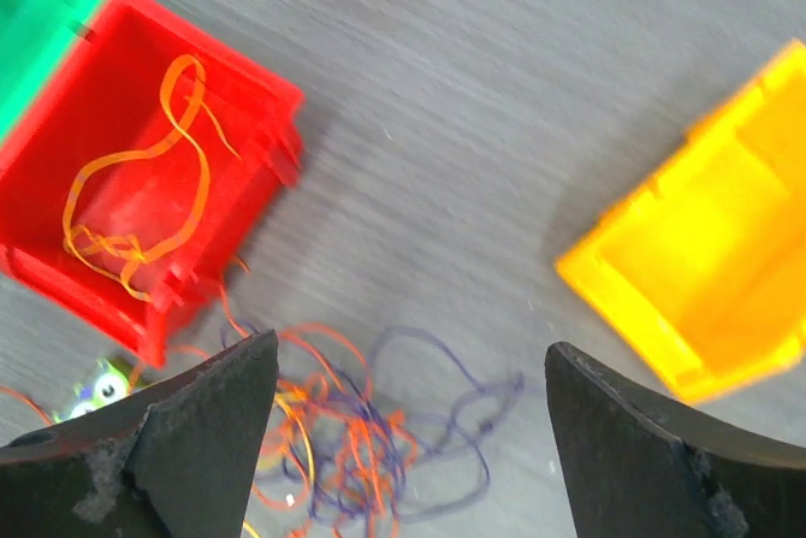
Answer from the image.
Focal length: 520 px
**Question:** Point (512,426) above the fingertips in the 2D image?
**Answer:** No.

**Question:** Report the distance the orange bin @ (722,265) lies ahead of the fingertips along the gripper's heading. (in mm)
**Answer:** About 159mm, forward only.

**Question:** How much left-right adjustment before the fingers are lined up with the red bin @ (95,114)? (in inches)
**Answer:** Approximately 7.5in to the left.

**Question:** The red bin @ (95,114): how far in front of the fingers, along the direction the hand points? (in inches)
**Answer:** Roughly 7.6in ahead of the tips.

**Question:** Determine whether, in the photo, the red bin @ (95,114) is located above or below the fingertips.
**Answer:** In the photo, the red bin @ (95,114) is above the fingertips.

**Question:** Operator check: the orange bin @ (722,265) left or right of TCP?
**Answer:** Right, I think.

